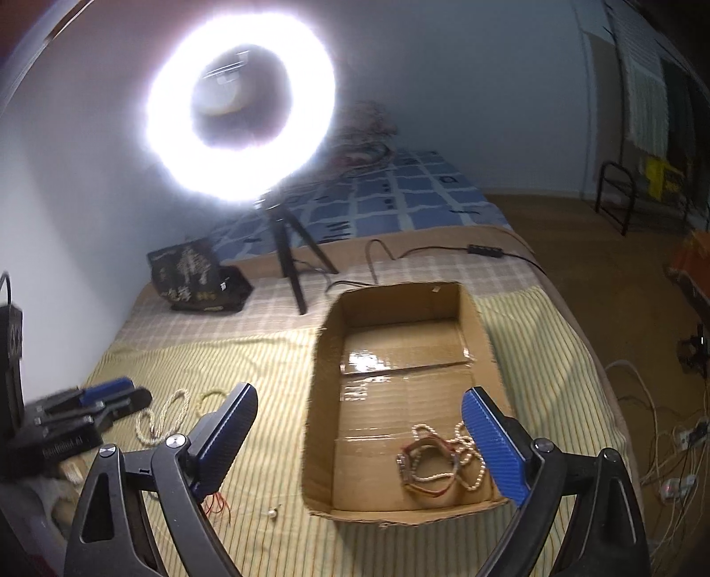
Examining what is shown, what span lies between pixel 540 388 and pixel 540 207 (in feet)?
5.15

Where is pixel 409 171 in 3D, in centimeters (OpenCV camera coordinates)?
(21.9, -58.1, 103.3)

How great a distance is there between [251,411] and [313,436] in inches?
5.83

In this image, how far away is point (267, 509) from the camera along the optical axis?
0.720 feet

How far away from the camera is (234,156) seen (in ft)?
1.06

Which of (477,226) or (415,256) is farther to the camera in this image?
(477,226)

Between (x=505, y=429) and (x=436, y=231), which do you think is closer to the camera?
(x=505, y=429)

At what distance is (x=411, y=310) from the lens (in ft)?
1.19

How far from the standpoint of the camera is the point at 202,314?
1.641ft

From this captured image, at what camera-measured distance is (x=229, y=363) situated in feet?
1.26

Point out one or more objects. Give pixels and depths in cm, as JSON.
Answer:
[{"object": "small white bead", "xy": [271, 514], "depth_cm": 21.3}, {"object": "cardboard box", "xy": [322, 355], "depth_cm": 29.9}]

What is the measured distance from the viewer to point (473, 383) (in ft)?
0.94

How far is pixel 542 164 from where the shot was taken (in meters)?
1.32

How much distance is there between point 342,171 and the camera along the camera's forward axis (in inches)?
41.55

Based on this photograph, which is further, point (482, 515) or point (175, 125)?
point (175, 125)

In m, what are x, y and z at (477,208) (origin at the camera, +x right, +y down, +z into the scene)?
(0.330, -0.276, 0.662)

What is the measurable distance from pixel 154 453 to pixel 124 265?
0.80 metres

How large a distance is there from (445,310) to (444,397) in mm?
122
